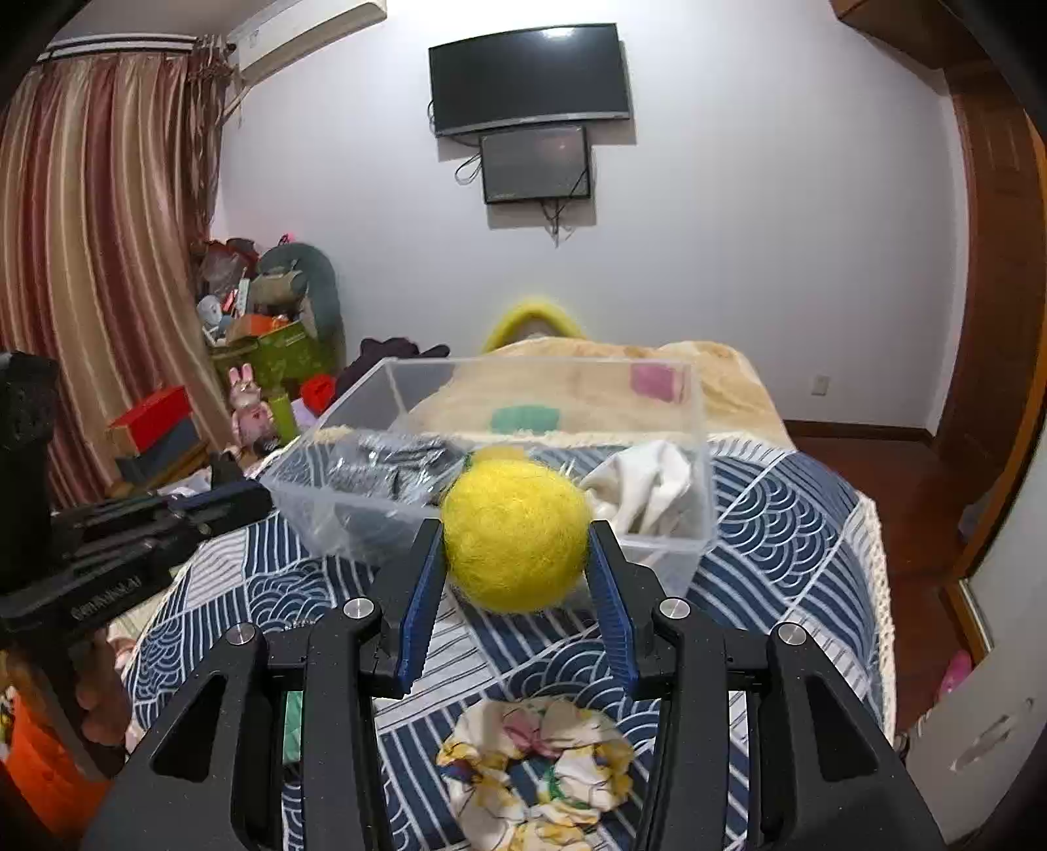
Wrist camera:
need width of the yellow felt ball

~4.8 centimetres

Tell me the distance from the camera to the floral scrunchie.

~13.9 centimetres

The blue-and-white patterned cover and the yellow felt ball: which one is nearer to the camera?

the yellow felt ball

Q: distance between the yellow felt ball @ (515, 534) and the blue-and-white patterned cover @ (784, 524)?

~19.5 centimetres

